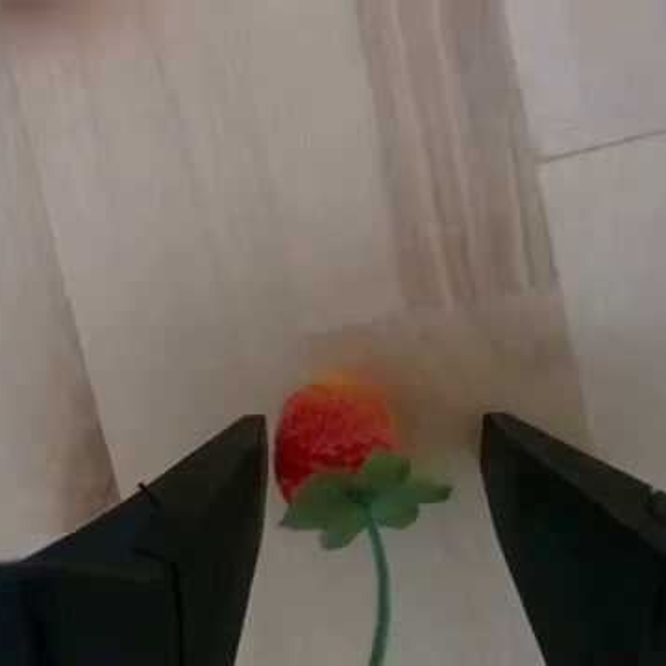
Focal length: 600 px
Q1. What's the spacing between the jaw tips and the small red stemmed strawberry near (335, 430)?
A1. 0.5 in.

